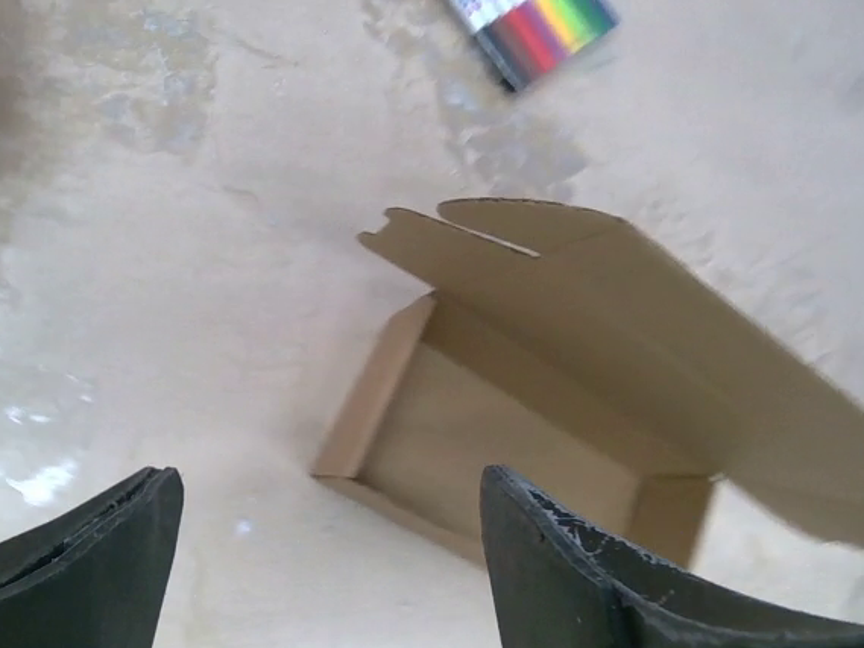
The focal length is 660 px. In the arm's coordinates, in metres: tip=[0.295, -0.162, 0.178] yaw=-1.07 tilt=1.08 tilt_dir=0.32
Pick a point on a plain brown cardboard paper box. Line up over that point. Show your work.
Plain brown cardboard paper box: at (573, 368)
Where the gripper would land: (225, 496)
Offset right in the image ≈ 0.148 m
Offset up in the image ≈ 0.059 m
Image right, in the arm's axes = (cos(yaw), sin(yaw)) = (cos(-1.07), sin(-1.07)) = (0.480, -0.877)
Image up, in the arm's axes = (-sin(yaw), cos(yaw)) = (0.877, 0.480)
Move = offset right · image right + offset up · image up = 0.148 · (0.480, -0.877) + 0.059 · (0.877, 0.480) = (0.123, -0.101) m
Target = tip + move = (0.295, -0.162) + (0.123, -0.101) = (0.418, -0.263) m
Length of the move = √(0.123² + (-0.101)²) = 0.159 m
Lined up to begin with (within 0.02 m)? 0.159 ≥ 0.02, so no
